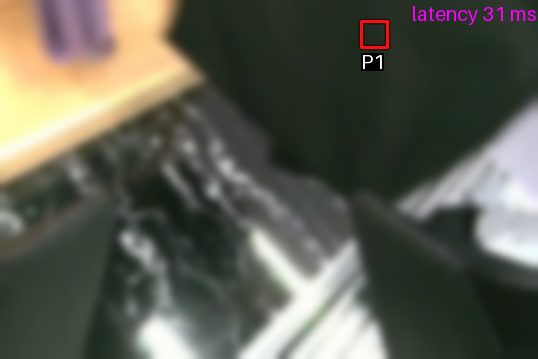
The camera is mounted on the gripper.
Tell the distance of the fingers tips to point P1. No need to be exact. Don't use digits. one hundred ninety-five millimetres
